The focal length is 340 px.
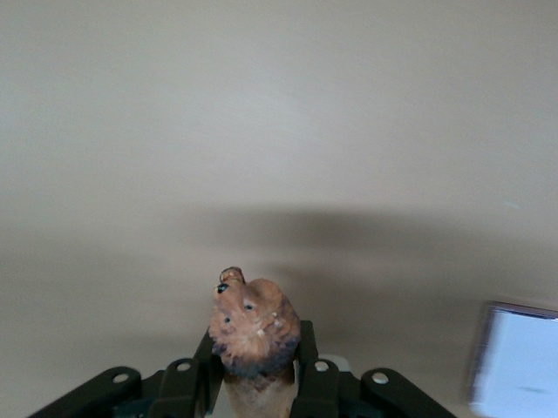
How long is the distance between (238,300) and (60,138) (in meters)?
0.214

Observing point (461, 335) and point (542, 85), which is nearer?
point (542, 85)

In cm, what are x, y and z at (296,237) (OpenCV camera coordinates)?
(1.1, 1.9, 25.9)

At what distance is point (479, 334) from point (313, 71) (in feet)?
0.787

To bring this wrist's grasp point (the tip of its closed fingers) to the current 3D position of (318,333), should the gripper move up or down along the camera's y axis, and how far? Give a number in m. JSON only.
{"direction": "down", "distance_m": 0.034}

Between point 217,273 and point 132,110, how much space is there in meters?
0.138

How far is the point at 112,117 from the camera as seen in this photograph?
25.1 centimetres

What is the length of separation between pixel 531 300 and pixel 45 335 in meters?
0.390

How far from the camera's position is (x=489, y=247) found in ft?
0.836

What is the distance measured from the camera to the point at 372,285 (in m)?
0.262

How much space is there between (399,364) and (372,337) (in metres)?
0.032

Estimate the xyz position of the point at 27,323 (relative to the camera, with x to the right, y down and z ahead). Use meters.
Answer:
(-0.210, 0.091, 0.276)

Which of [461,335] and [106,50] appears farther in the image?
[461,335]

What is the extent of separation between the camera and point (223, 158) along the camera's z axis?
0.252m

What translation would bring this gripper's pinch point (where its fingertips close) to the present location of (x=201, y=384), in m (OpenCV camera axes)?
(-0.017, -0.003, -0.048)

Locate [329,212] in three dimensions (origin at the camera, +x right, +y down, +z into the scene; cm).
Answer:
(3.6, 0.0, 25.5)

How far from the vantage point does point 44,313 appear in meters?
0.274

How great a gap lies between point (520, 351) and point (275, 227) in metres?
0.211

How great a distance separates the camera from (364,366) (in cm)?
27.1

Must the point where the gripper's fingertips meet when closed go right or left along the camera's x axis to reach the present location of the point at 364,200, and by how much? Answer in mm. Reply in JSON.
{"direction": "right", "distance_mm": 72}

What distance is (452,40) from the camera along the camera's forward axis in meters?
0.236

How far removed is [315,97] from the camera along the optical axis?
244 mm

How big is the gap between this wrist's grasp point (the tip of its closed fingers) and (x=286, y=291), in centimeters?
10.2

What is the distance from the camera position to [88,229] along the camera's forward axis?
26.4cm

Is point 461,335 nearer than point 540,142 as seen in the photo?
No
